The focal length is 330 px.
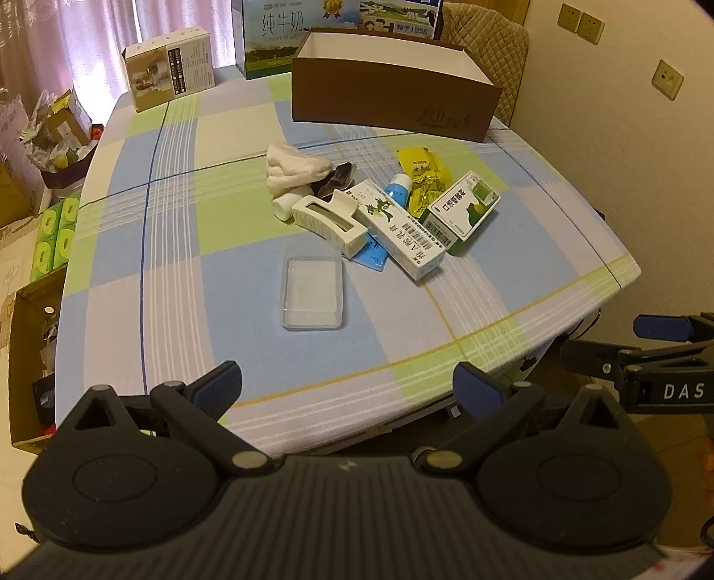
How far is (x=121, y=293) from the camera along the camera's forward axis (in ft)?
1.019

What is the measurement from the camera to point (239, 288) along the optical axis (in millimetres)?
328

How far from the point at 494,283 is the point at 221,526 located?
367 millimetres

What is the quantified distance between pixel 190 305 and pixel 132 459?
28.5 centimetres

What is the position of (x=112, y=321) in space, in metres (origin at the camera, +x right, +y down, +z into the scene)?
(-0.254, 0.038, 0.292)

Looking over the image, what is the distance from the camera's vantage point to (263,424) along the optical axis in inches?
10.09

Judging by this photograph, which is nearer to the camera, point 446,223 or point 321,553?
point 321,553

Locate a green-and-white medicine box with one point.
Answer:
(464,208)

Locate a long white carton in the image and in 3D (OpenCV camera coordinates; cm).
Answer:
(404, 232), at (5.7, -5.4, 33.4)

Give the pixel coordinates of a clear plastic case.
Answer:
(313,292)

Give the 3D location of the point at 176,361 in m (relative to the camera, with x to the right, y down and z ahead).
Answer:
(-0.163, 0.071, 0.281)

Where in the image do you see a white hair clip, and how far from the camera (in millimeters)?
(328,221), 345 millimeters

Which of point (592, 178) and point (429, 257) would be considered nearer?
point (429, 257)

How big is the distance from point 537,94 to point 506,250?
0.939 meters

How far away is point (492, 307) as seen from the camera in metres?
0.335

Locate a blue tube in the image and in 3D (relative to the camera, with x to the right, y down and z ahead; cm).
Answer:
(397, 190), at (5.9, -11.5, 38.9)

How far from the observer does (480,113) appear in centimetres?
47.7

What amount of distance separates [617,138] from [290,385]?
3.513ft

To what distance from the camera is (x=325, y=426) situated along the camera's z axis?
0.849ft

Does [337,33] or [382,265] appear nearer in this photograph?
[382,265]

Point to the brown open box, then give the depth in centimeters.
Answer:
[393,96], 46.8 centimeters

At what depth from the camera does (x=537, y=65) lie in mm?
833

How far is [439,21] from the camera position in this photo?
602 mm
